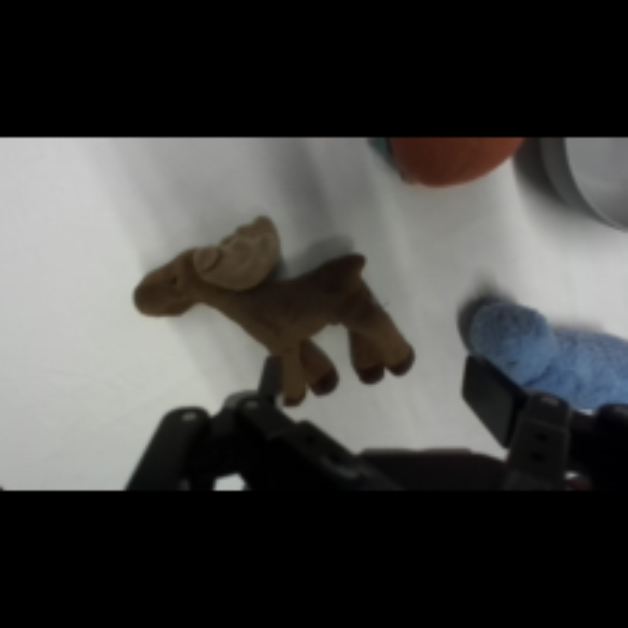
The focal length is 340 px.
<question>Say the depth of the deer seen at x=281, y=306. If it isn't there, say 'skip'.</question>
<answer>0.259 m.</answer>
